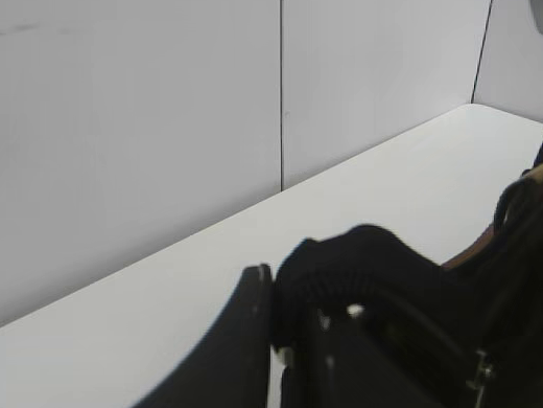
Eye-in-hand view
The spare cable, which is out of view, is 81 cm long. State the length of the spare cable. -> The spare cable is 81 cm long.
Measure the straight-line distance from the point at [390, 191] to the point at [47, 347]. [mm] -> 369 mm.
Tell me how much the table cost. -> The photo can't show what the table cost, so I can't tell.
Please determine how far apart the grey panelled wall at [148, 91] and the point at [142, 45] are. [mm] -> 39 mm.
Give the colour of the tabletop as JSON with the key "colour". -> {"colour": "white"}
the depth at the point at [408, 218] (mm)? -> 531 mm.
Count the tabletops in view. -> One tabletop.
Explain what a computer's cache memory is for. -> Cache memory keeps frequently used data close to the processor so that it can be reached faster.
